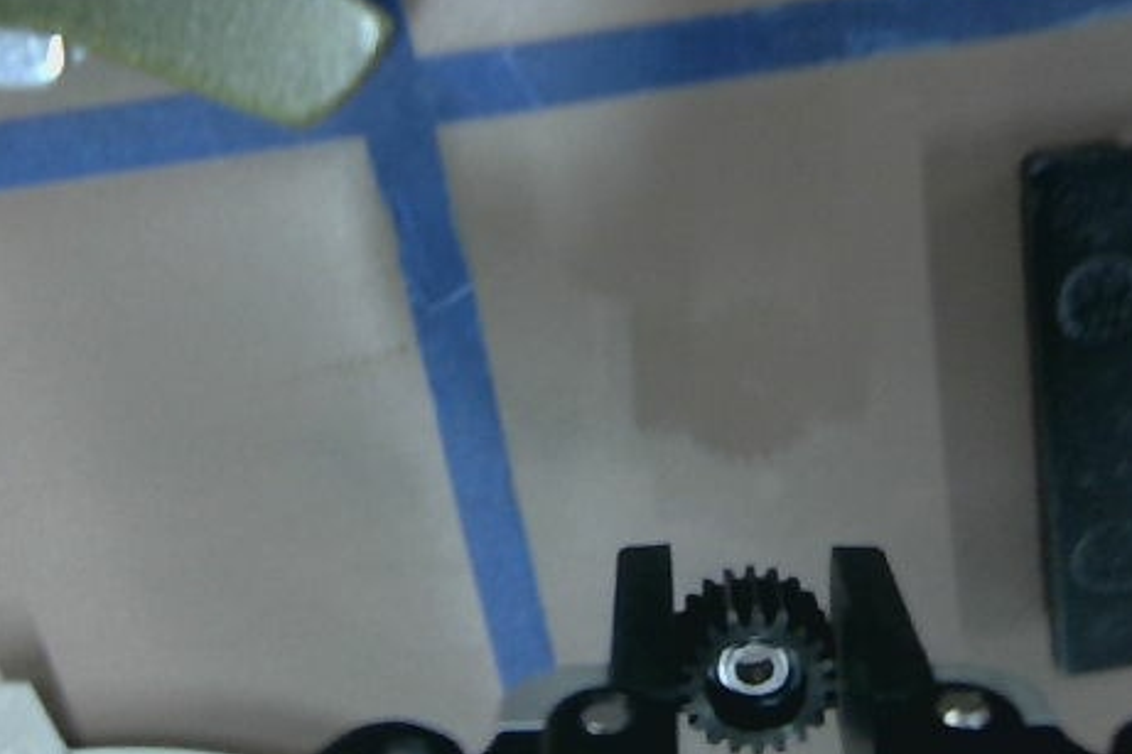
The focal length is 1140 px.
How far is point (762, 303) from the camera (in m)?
0.17
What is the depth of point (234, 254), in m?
0.17
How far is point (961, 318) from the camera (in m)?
0.18
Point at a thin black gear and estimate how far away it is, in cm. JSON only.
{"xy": [767, 610], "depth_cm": 13.8}
